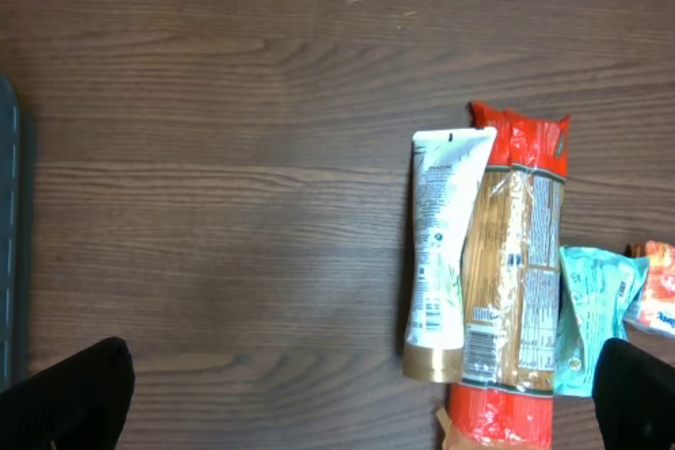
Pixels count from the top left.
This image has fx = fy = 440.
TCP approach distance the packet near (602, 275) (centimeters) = 24.1
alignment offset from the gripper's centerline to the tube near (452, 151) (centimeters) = 8.2 right / 5.0 down
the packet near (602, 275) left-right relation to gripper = right
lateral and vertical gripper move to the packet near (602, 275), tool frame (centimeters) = 21.1 right / 14.5 down
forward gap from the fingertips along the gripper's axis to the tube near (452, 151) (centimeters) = 28.9
